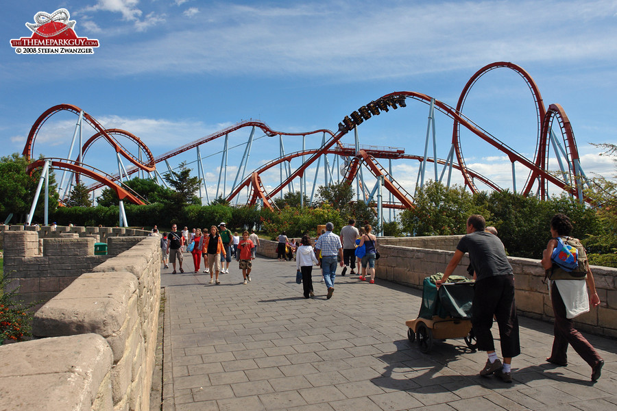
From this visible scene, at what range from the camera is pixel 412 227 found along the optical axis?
2361 cm

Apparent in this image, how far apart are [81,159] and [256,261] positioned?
103ft

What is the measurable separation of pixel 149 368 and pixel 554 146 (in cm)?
2998

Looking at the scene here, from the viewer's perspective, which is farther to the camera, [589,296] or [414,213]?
[414,213]

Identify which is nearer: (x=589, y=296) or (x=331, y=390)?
(x=331, y=390)

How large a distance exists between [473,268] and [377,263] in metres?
7.06

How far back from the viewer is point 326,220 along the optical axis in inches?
971

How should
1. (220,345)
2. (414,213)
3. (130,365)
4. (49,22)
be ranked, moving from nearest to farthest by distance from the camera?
(130,365), (220,345), (49,22), (414,213)

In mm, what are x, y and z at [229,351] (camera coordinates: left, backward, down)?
(982, -5301, 1806)

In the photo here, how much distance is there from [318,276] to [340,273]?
0.80 metres

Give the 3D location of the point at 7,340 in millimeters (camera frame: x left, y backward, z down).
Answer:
(6018, -8539, 2691)

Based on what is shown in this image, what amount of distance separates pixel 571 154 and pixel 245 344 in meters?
26.8

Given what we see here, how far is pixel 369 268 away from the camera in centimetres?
1107

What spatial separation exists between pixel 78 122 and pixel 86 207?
11.5 metres

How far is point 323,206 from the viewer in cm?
2677

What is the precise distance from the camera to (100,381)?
5.05 ft

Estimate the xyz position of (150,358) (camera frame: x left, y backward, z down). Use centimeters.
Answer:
(163, -441, 158)

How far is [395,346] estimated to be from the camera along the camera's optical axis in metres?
5.39

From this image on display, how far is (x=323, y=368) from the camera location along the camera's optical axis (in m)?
4.60

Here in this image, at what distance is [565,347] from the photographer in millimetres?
4465

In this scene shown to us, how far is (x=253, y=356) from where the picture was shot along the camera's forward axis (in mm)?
5055

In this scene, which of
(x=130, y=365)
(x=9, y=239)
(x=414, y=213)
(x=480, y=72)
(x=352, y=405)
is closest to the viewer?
(x=130, y=365)

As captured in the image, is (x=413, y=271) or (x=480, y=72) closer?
(x=413, y=271)
